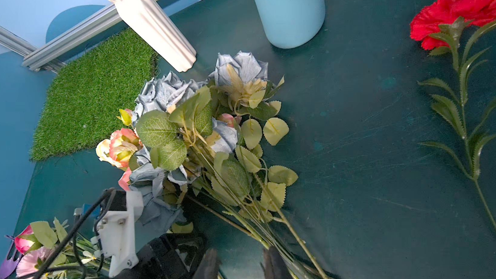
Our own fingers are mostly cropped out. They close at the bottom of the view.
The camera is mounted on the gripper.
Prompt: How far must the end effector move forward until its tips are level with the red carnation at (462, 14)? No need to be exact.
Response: 19 centimetres or so.

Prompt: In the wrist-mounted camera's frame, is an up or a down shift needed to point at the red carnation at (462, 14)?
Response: Camera frame says up.

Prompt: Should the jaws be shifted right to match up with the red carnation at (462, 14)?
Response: yes

